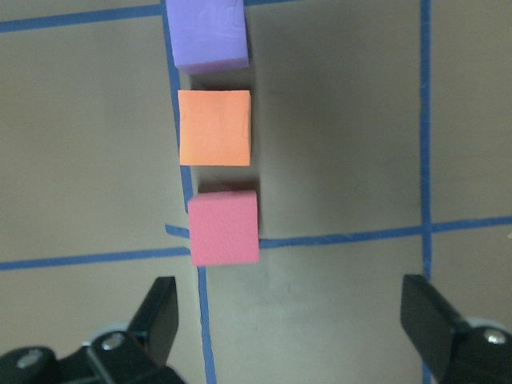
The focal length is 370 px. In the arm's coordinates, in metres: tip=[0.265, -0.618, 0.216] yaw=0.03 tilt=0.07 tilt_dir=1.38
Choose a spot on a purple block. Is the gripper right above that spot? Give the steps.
Purple block: pixel (209, 34)
Spot straight below the gripper: (276, 197)
Offset right in the picture ≈ -0.053 m
Offset up in the picture ≈ 0.142 m
Picture right, in the arm's axes = (cos(yaw), sin(yaw)) = (cos(0.03), sin(0.03)) = (1.000, 0.030)
Picture up, in the arm's axes = (-sin(yaw), cos(yaw)) = (-0.030, 1.000)
Move = offset right * picture right + offset up * picture up = -0.053 * (1.000, 0.030) + 0.142 * (-0.030, 1.000) = (-0.057, 0.140) m
New position = tip + move = (0.265, -0.618) + (-0.057, 0.140) = (0.208, -0.478) m
Length of the move = sqrt((-0.057)^2 + 0.140^2) = 0.151 m
Lined up (within 0.02 m)? 0.151 >= 0.02, so no
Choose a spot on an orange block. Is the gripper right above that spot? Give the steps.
Orange block: pixel (214, 116)
Spot straight below the gripper: (276, 197)
Offset right in the picture ≈ -0.052 m
Offset up in the picture ≈ 0.079 m
Picture right, in the arm's axes = (cos(yaw), sin(yaw)) = (cos(0.03), sin(0.03)) = (1.000, 0.030)
Picture up, in the arm's axes = (-sin(yaw), cos(yaw)) = (-0.030, 1.000)
Move = offset right * picture right + offset up * picture up = -0.052 * (1.000, 0.030) + 0.079 * (-0.030, 1.000) = (-0.054, 0.077) m
New position = tip + move = (0.265, -0.618) + (-0.054, 0.077) = (0.211, -0.541) m
Length of the move = sqrt((-0.054)^2 + 0.077^2) = 0.094 m
Lined up (within 0.02 m)? 0.094 >= 0.02, so no
